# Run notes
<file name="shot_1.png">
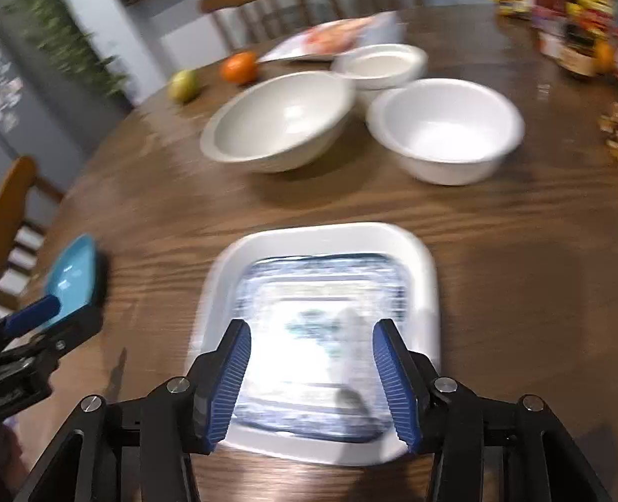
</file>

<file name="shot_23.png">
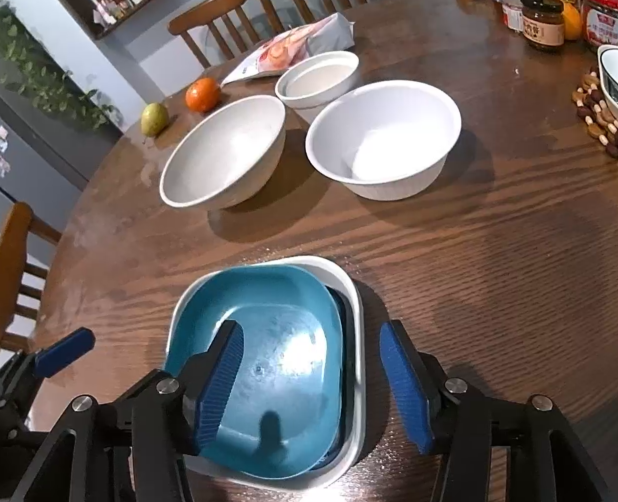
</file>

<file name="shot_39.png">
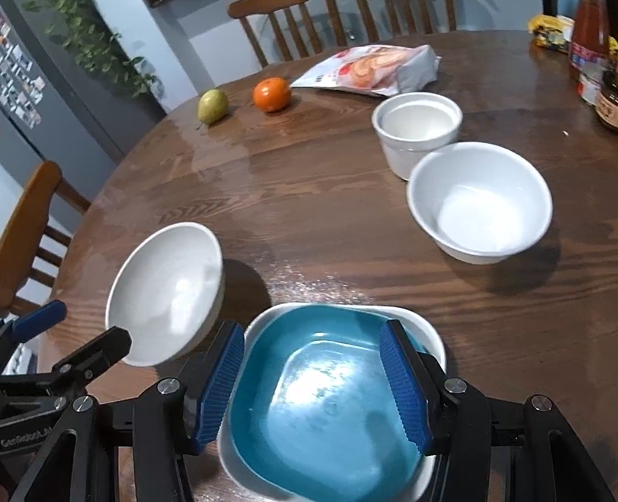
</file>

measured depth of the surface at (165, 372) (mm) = 261
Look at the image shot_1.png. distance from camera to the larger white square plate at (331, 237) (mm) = 214
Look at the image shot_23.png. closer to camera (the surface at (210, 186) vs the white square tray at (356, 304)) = white square tray at (356, 304)
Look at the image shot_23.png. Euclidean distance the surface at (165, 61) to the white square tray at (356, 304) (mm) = 1589
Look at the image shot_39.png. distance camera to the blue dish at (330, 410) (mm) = 192
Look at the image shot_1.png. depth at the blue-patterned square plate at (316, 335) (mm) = 190
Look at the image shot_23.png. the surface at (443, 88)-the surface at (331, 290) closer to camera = surface at (331, 290)
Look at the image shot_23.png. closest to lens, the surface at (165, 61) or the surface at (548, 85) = surface at (548, 85)
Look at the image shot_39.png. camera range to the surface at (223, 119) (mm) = 511
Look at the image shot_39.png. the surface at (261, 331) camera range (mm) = 221
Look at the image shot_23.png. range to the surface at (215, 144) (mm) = 315
